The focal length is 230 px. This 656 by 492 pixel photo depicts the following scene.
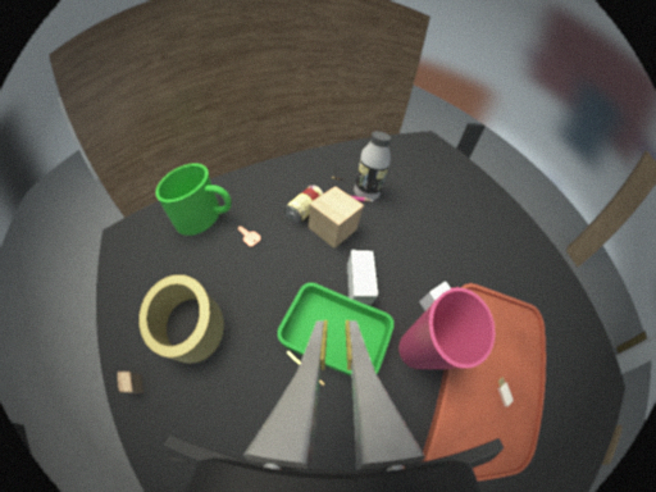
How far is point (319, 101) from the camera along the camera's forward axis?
533 mm

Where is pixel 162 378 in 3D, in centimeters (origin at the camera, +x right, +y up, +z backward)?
(-20.7, -16.5, -19.3)

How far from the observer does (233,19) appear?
25.9cm

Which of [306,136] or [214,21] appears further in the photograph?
[306,136]

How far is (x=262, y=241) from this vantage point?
0.325 metres

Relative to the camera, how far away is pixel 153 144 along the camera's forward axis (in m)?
0.372

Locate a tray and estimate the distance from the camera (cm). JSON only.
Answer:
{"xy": [336, 314], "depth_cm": 26.8}

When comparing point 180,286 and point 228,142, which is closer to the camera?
point 180,286

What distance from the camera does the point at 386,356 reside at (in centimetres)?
24.3

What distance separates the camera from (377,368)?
21.2cm

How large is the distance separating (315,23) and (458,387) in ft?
2.407

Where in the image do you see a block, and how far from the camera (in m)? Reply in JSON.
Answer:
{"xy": [361, 277], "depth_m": 0.266}

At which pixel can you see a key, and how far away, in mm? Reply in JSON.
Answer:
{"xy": [250, 237], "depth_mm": 323}

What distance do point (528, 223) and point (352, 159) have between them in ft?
1.614

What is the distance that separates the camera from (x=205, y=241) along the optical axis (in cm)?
31.6

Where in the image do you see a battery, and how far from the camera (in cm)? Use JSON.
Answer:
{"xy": [301, 204], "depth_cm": 33.1}

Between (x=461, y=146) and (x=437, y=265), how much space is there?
3.746ft

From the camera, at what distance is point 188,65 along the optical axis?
0.961 ft

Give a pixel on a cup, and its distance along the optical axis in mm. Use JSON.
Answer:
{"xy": [452, 333], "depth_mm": 222}

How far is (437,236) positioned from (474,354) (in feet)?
0.765

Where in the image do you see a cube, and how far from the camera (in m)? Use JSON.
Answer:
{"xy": [335, 217], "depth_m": 0.292}

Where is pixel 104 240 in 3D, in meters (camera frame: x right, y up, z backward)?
(-0.448, 0.012, -0.293)
